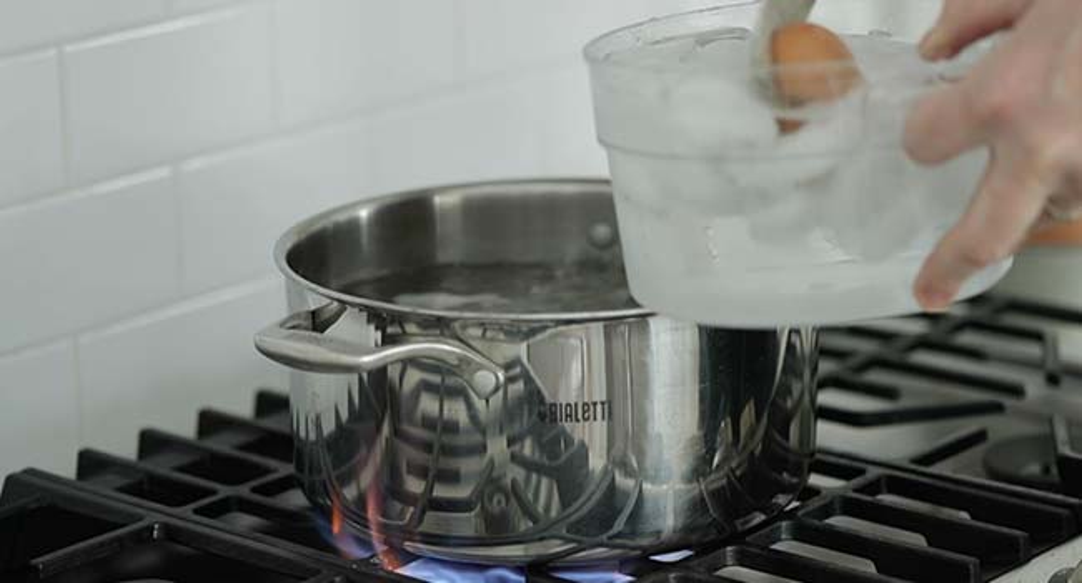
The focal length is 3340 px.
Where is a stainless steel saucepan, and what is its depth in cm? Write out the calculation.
Position in the image: (521, 385)
Opposite edges: (272, 325), (806, 465)
Span in pixels = sqrt((806 - 272)^2 + (465 - 325)^2) = 552 px
Real span ≈ 26.5 cm
Depth = focal length * real span / span in pixels = 3340 * 26.5 / 552 = 160.3 cm
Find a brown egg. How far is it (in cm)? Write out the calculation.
Position in the image: (809, 67)
Opposite edges: (798, 129), (816, 25)
Span in pixels = sqrt((816 - 798)^2 + (129 - 25)^2) = 106 px
Real span ≈ 4.5 cm
Depth = focal length * real span / span in pixels = 3340 * 4.5 / 106 = 141.8 cm
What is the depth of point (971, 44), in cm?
148.8
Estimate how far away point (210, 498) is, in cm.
170.8
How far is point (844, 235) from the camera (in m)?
1.464
